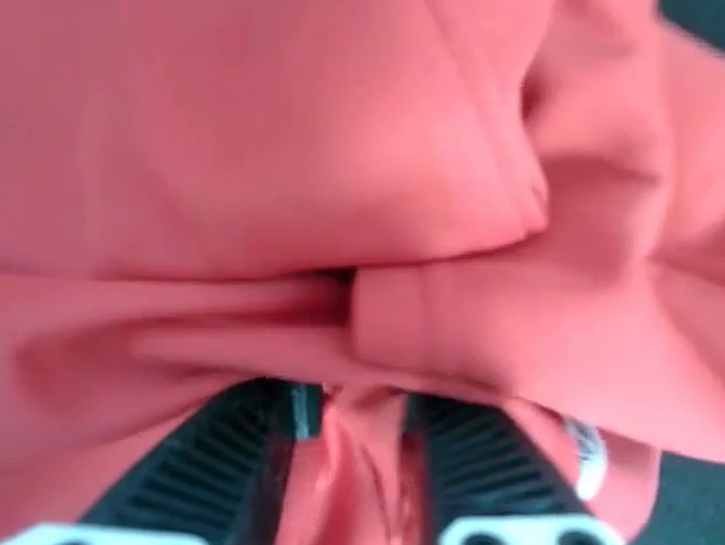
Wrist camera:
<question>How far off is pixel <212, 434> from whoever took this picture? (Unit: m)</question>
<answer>approximately 0.099m</answer>
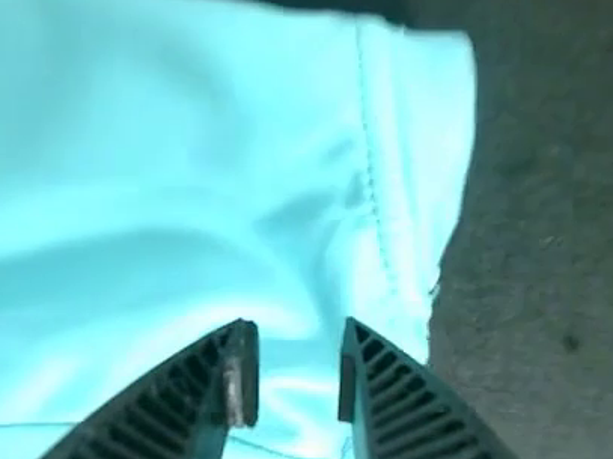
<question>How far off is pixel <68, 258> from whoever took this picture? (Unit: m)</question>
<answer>approximately 0.167m</answer>
